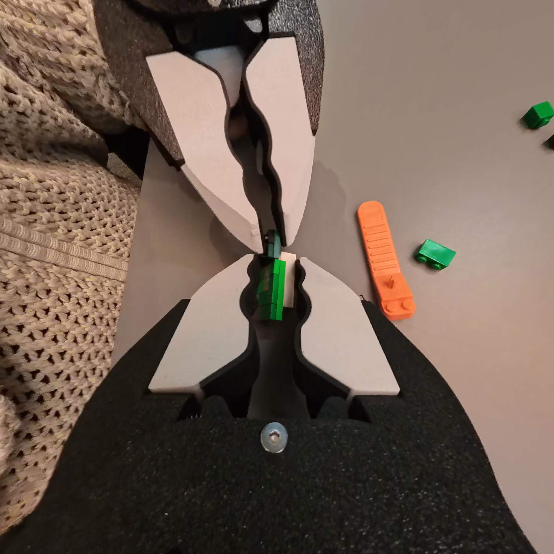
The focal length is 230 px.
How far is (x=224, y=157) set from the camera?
0.345 feet

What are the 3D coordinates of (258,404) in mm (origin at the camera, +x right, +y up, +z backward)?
(-11, -75, -136)

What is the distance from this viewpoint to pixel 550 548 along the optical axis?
98 millimetres

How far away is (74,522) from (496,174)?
217 millimetres

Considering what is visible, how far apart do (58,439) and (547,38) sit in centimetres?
41.3

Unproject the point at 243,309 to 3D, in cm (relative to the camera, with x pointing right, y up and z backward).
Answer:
(-1.4, -1.3, -9.4)

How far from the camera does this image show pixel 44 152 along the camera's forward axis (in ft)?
0.540

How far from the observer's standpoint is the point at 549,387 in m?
0.111

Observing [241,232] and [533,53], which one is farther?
[533,53]

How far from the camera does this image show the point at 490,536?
3.8cm

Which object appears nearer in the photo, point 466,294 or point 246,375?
point 246,375

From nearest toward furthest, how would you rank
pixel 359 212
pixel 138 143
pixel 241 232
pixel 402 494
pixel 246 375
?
1. pixel 402 494
2. pixel 246 375
3. pixel 241 232
4. pixel 359 212
5. pixel 138 143

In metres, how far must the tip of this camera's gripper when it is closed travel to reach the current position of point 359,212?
0.060

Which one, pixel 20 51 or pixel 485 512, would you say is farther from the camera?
pixel 20 51

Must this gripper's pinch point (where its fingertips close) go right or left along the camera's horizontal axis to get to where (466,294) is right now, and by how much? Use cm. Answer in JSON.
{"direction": "right", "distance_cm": 10.3}

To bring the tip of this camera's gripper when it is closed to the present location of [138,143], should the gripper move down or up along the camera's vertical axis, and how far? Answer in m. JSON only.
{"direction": "up", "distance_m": 0.140}

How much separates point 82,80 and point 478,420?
34.3 cm

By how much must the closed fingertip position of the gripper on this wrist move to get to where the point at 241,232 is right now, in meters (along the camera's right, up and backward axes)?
(-0.018, 0.013, 0.025)

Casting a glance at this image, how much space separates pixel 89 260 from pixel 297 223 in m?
0.143

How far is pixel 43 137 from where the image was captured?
162 millimetres

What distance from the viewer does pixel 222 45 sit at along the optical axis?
10.9cm

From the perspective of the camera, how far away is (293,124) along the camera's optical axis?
109 millimetres

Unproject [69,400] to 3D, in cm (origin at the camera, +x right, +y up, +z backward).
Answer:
(-13.6, -8.1, -15.2)

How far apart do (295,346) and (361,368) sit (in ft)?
0.067

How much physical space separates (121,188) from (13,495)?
0.731ft

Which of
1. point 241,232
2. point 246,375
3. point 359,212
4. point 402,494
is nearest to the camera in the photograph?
point 402,494

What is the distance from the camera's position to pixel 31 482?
0.484 feet
